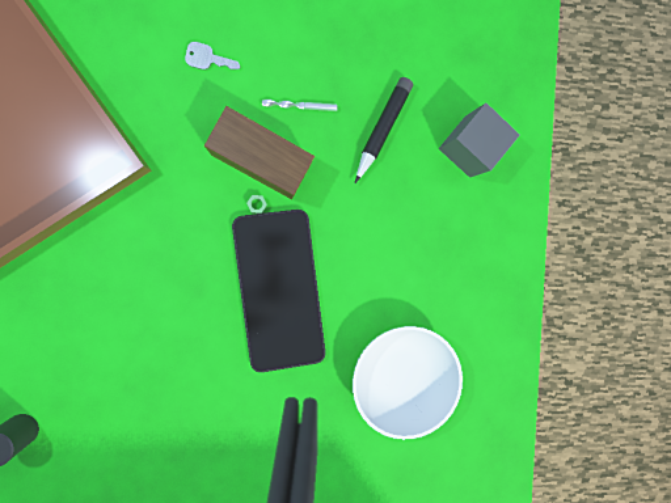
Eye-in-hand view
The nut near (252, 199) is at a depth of 0.40 meters.
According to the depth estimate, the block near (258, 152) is 0.36 meters from the camera.
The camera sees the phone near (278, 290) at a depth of 0.40 meters.
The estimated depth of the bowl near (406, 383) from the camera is 0.43 meters.
